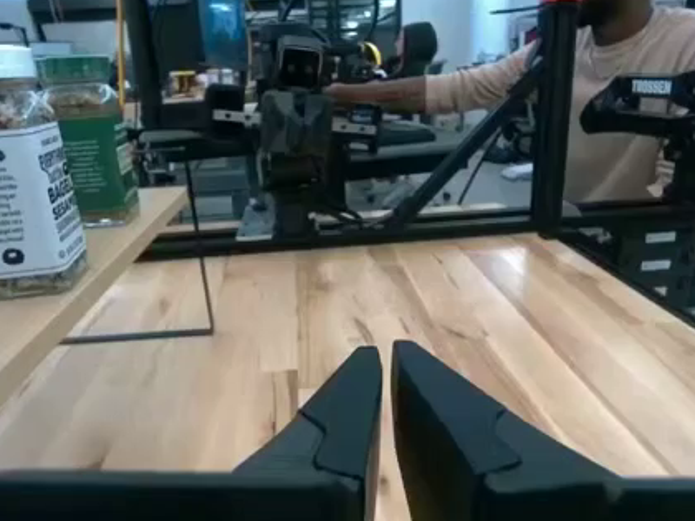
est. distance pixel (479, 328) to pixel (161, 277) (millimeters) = 440
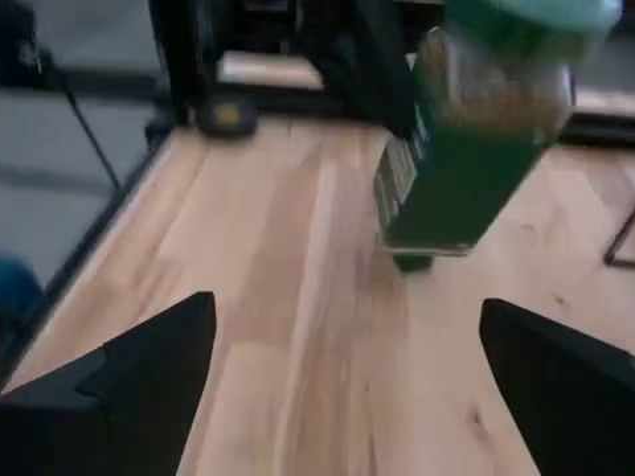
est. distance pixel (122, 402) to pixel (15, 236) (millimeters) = 1897
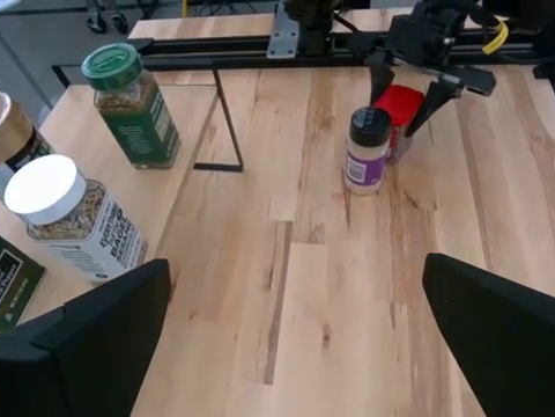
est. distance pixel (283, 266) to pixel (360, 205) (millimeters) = 129
